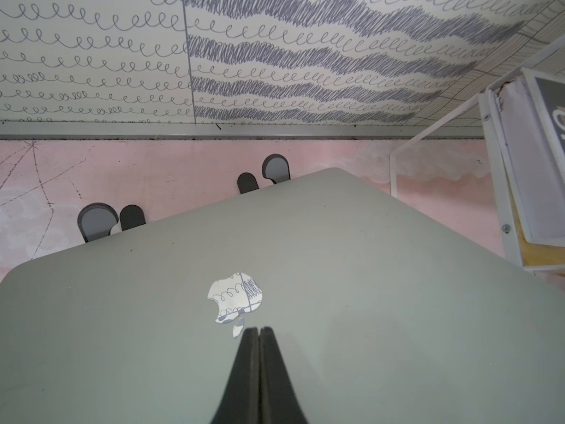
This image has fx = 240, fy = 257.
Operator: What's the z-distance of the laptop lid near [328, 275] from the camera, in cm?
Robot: I'd say 15.9cm.
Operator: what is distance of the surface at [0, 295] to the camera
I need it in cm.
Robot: The camera is 15.4cm from the surface at [0, 295].
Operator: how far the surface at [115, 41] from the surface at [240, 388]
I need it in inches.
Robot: Around 12.9in, point to point.
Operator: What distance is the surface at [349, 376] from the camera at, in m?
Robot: Depth: 0.112m.
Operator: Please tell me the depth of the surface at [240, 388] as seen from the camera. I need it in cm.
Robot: That's 6.5cm.
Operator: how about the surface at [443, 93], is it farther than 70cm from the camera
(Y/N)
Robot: N
